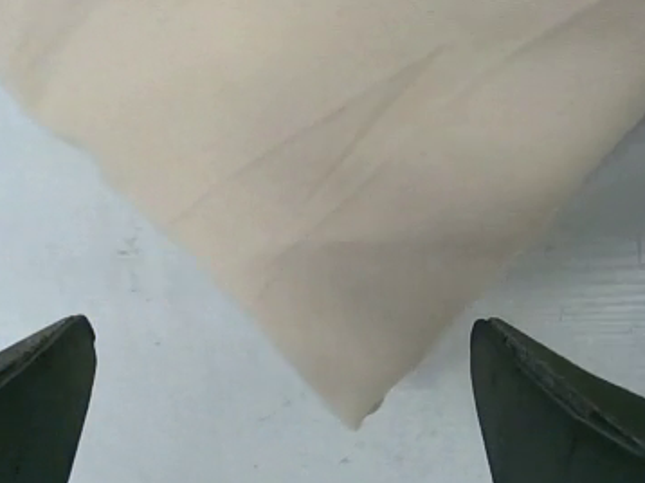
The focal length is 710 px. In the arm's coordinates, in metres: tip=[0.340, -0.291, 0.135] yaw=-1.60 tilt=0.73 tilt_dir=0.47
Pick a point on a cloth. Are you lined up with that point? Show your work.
Cloth: pixel (350, 38)
Spot straight below the gripper: (401, 241)
Gap right in the picture: about -0.017 m
Gap up in the picture: about 0.062 m
Picture right, in the arm's axes = (cos(yaw), sin(yaw)) = (cos(-1.60), sin(-1.60)) = (-0.029, -1.000)
Picture up, in the arm's axes = (-sin(yaw), cos(yaw)) = (1.000, -0.029)
Move = gap right * picture right + gap up * picture up = -0.017 * (-0.029, -1.000) + 0.062 * (1.000, -0.029) = (0.062, 0.015) m
New position = tip + move = (0.340, -0.291) + (0.062, 0.015) = (0.402, -0.276) m
Length of the move = sqrt(0.062^2 + 0.015^2) = 0.064 m
Lined up (within 0.02 m)? 0.064 >= 0.02, so no
